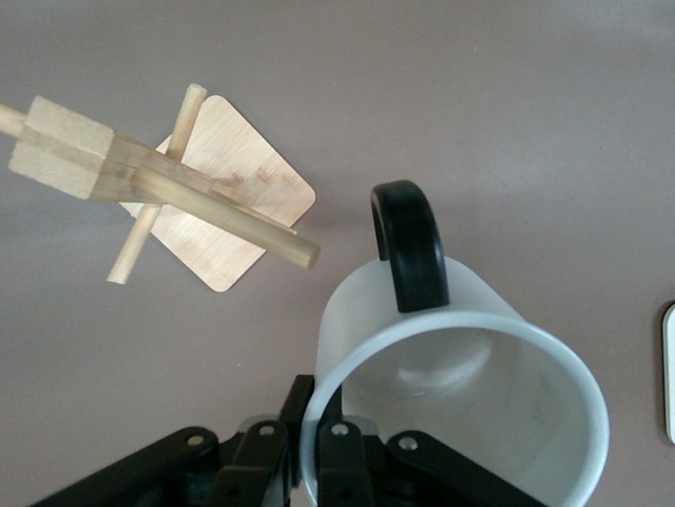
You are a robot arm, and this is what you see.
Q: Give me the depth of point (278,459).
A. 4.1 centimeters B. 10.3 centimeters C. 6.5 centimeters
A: B
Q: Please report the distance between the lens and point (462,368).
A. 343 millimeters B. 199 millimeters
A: B
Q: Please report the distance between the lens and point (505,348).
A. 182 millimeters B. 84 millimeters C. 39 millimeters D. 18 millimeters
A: A
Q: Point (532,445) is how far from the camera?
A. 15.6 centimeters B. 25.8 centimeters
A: A
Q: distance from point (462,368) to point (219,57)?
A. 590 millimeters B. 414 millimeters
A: B
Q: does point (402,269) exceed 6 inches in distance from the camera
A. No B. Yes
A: A
